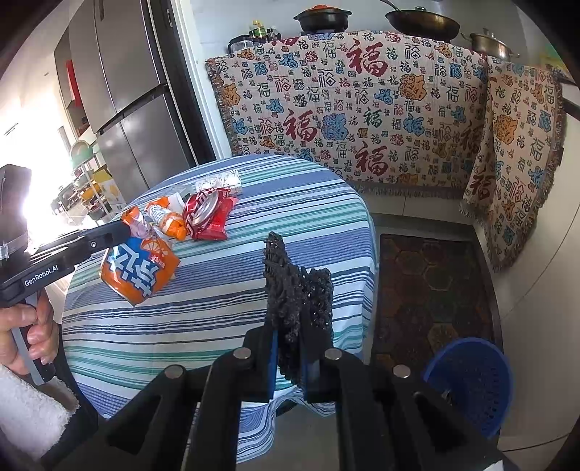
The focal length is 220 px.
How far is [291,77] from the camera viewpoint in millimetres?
536

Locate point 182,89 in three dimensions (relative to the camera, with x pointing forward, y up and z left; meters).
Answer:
(0.589, 0.582, 0.375)

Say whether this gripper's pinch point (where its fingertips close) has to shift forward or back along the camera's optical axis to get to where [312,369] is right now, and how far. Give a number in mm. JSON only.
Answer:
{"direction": "back", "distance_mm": 60}

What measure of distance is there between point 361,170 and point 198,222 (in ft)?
1.997

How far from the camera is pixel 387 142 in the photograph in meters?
0.601

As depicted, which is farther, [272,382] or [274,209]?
[274,209]

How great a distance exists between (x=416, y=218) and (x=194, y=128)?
0.944 m

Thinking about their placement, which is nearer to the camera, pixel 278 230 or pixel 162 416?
pixel 162 416

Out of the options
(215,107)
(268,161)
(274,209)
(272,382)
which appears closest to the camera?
(272,382)

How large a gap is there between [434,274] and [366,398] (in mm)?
828

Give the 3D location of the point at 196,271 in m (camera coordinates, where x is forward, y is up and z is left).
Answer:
(0.284, -0.030, 0.121)

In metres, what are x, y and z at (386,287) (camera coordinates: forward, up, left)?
(0.698, -0.130, -0.344)

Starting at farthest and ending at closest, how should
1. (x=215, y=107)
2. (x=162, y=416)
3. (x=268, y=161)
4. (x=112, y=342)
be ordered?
(x=215, y=107), (x=268, y=161), (x=112, y=342), (x=162, y=416)

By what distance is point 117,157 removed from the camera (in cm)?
95.6

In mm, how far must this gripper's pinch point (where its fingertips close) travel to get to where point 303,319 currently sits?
25

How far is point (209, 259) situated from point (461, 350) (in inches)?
20.05

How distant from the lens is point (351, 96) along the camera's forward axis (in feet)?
1.746

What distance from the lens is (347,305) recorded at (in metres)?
0.218

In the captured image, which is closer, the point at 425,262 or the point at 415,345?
the point at 415,345

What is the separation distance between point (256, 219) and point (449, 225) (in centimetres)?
82.3

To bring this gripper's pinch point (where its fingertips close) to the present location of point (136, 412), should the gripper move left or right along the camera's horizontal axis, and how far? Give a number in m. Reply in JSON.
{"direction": "left", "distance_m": 0.045}

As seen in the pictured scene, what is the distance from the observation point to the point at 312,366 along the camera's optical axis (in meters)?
0.070

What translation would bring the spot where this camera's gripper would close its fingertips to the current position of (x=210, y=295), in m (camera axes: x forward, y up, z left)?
(0.123, -0.019, 0.092)

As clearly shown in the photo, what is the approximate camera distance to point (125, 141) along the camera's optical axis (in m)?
0.852

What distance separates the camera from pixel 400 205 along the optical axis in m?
0.765

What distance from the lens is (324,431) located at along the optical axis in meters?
0.428

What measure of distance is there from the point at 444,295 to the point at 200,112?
3.564 ft
